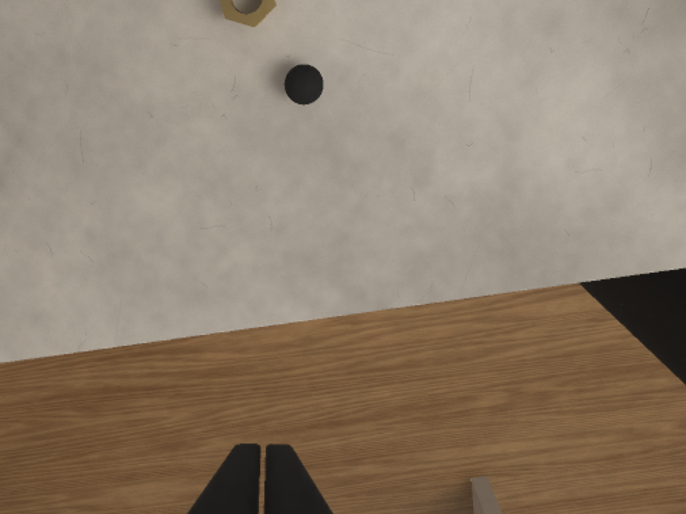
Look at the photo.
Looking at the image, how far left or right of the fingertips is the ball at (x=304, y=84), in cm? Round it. 2 to the right
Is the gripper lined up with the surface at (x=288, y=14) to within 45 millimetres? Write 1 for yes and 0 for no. 0
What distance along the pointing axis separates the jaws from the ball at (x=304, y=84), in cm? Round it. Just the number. 27
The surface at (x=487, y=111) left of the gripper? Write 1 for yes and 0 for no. 0
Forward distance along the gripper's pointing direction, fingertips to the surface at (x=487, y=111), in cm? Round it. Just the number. 29
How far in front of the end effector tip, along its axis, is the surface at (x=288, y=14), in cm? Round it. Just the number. 30
